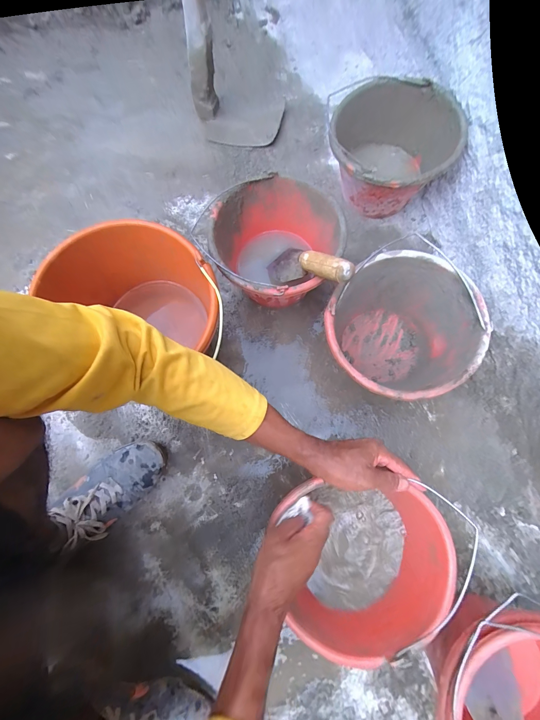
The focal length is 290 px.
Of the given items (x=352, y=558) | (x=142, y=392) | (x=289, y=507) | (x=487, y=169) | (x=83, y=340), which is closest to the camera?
(x=83, y=340)

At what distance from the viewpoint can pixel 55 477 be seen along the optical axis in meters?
0.559

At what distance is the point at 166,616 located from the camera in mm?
521

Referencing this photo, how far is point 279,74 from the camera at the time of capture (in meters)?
0.884

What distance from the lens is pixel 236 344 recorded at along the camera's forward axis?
631mm

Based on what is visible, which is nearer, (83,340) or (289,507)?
(83,340)

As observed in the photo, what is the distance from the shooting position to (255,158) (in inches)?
30.33

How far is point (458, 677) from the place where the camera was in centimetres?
34.9

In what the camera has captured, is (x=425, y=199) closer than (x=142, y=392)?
No

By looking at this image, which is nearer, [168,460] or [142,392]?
[142,392]

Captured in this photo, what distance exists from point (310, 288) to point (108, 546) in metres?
0.593

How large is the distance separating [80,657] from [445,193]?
1.151 meters

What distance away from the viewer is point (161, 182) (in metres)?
0.792

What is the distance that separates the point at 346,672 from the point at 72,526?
52.1cm

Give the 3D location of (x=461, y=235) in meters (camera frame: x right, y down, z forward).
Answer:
(0.411, -0.268, 0.621)

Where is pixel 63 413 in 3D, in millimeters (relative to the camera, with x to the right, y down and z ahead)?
(-427, 111, 600)

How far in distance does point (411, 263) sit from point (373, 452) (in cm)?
32.8

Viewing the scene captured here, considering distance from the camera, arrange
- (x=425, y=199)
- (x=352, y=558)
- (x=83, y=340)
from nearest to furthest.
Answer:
(x=83, y=340) → (x=352, y=558) → (x=425, y=199)

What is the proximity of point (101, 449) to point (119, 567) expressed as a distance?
217 mm

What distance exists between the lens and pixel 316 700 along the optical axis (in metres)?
0.492

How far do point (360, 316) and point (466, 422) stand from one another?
299 millimetres

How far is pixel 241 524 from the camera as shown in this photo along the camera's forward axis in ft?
1.776

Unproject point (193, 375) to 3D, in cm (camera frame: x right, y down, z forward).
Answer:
(-8.2, 1.6, 31.1)
